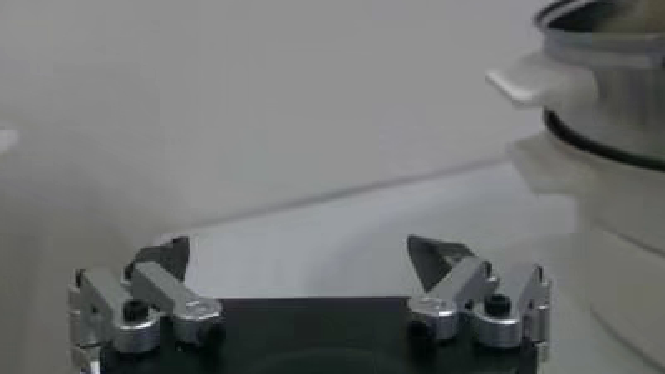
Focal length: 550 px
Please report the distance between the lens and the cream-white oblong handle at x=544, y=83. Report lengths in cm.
It's roughly 32.7cm from the lens.
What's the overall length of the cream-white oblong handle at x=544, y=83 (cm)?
Roughly 7.0cm at its longest.
